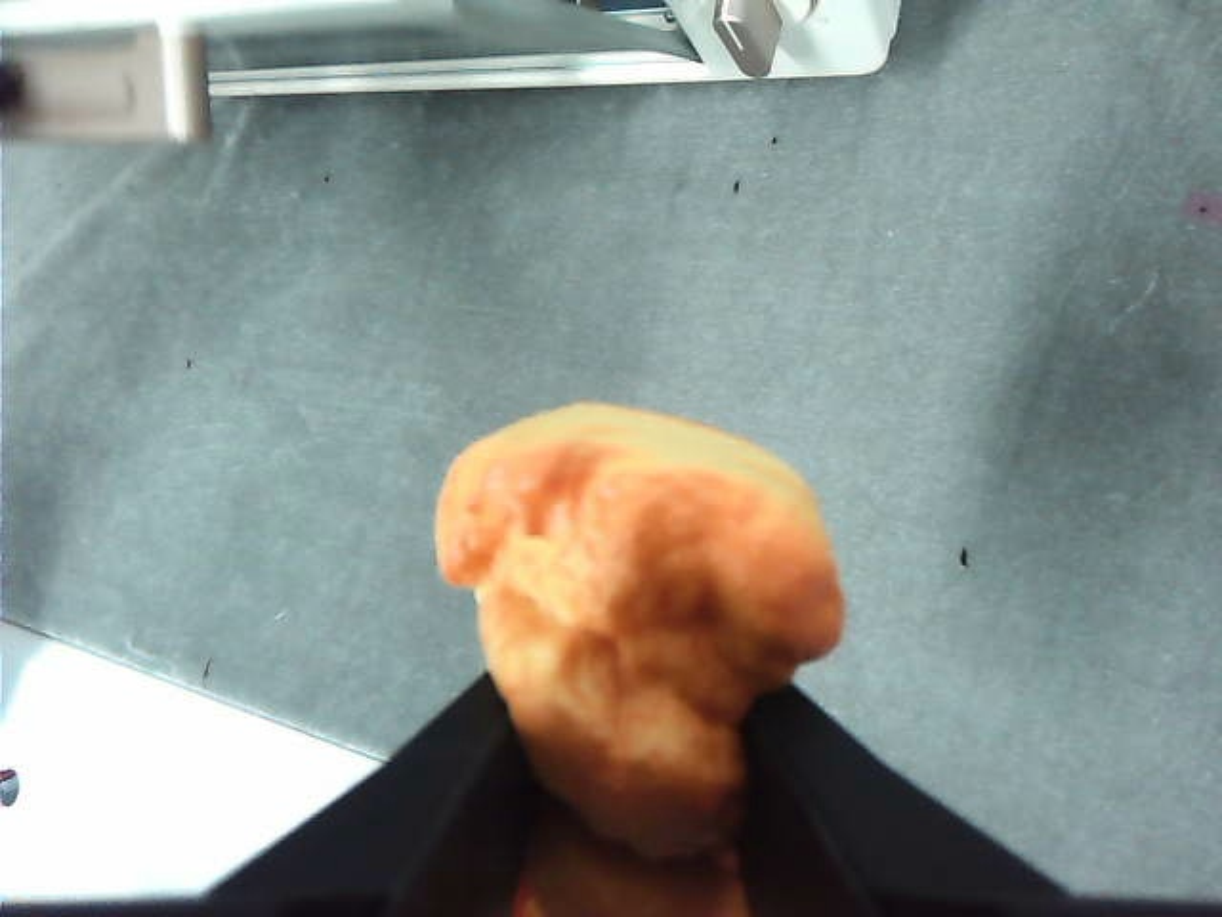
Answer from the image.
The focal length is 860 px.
1. How wide is the golden-orange bread @ (638,575), so I know how far to open the claw?
4 cm
2. Give me the range from the camera to the golden-orange bread @ (638,575).
9 cm
3. dist the white strip @ (115,786) to the golden-orange bread @ (638,575)?
46 cm
